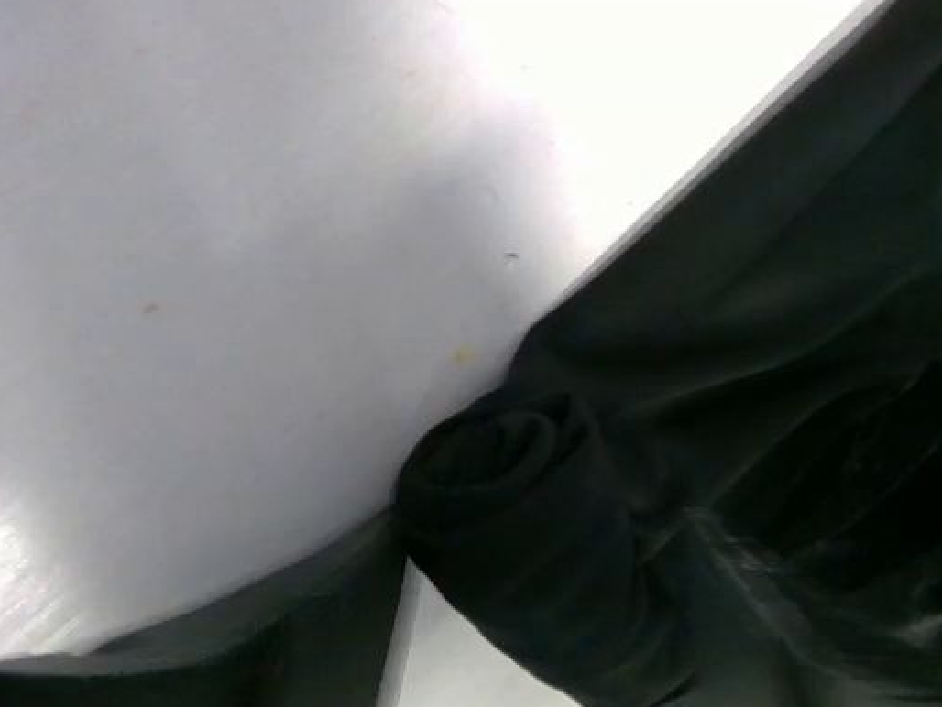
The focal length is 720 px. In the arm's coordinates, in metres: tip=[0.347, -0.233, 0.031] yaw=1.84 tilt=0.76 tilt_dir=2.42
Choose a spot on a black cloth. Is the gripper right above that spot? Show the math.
Black cloth: pixel (840, 257)
Spot straight below the gripper: (546, 520)
Offset right in the picture ≈ 0.108 m
Offset up in the picture ≈ 0.037 m
Picture right, in the arm's axes = (cos(yaw), sin(yaw)) = (cos(1.84), sin(1.84)) = (-0.266, 0.964)
Picture up, in the arm's axes = (-sin(yaw), cos(yaw)) = (-0.964, -0.266)
Move = offset right × picture right + offset up × picture up = 0.108 × (-0.266, 0.964) + 0.037 × (-0.964, -0.266) = (-0.064, 0.094) m
Target = tip + move = (0.347, -0.233) + (-0.064, 0.094) = (0.283, -0.139) m
Distance to move = √((-0.064)² + 0.094²) = 0.114 m
Lined up (within 0.02 m)? 0.114 ≥ 0.02, so no
